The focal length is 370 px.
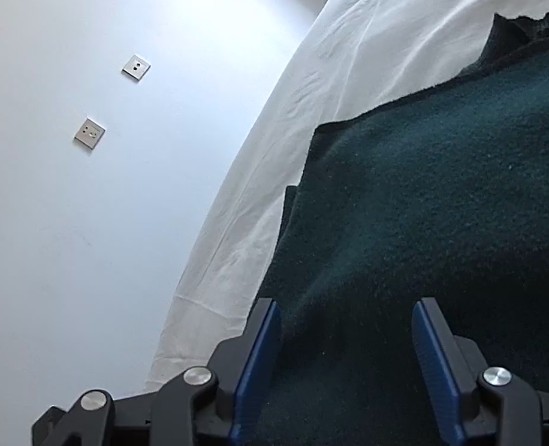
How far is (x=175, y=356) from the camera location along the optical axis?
0.424 meters

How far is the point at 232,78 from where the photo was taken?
1.388 metres

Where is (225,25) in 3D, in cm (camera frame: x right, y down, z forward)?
(-24.0, -83.1, 140.8)

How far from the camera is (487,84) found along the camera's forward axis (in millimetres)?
164

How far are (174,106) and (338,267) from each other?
3.985 ft

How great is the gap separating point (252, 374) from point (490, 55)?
8.30 inches

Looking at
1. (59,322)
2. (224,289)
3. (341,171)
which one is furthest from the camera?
(59,322)

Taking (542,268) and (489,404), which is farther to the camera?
(542,268)

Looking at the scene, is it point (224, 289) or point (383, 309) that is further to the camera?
point (224, 289)

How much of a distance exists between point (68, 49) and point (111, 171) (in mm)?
495

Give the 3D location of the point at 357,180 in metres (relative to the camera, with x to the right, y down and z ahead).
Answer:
(0.048, -0.024, 0.208)

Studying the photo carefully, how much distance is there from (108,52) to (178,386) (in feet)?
4.531

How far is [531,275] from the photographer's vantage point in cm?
9.8

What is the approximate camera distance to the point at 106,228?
110.1 centimetres

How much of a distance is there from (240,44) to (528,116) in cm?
151.1

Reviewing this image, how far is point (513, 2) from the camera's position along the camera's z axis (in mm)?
204

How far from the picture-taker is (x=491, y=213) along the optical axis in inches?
4.73

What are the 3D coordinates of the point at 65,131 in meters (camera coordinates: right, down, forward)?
(-0.709, -0.288, 1.057)

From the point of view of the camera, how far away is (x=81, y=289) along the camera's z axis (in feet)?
3.430

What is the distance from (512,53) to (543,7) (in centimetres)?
8.1

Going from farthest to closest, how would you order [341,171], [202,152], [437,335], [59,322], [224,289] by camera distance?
[202,152] → [59,322] → [224,289] → [341,171] → [437,335]

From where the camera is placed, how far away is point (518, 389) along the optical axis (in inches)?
2.43

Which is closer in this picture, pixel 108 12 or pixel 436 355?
pixel 436 355
